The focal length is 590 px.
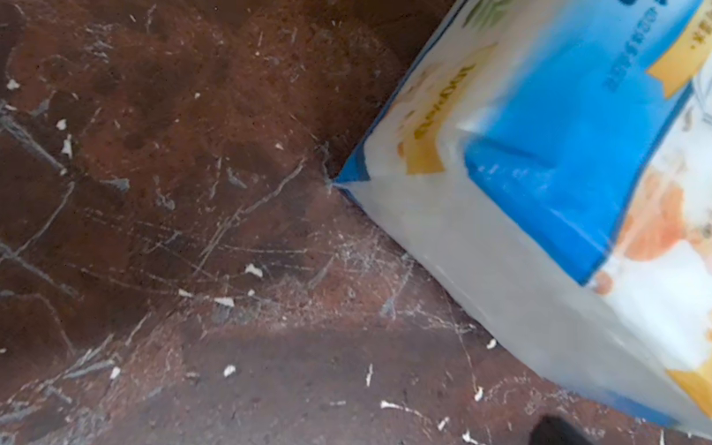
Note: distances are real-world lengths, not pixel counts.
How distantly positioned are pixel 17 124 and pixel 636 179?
5.53 inches

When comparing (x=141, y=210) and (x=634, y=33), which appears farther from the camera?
(x=141, y=210)

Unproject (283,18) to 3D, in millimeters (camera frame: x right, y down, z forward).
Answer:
(-21, -56, 169)

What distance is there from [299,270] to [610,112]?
8.7cm

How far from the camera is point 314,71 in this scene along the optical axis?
17.4 centimetres

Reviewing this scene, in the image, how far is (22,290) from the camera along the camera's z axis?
14.0cm

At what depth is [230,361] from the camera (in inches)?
6.58

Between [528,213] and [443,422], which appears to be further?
[443,422]

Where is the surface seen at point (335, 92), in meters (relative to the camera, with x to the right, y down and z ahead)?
(-0.007, -0.037, 0.178)

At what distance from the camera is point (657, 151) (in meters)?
0.133

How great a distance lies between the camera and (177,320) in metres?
0.159

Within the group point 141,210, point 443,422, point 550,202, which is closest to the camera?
point 550,202

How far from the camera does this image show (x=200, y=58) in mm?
158

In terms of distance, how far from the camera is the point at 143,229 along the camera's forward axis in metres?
0.153

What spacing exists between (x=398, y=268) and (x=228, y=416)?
0.208 feet

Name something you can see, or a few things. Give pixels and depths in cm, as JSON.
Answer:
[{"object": "blue-white pack", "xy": [672, 137], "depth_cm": 13.4}]

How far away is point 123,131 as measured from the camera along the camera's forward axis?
0.149m

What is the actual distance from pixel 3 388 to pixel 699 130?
16.5cm
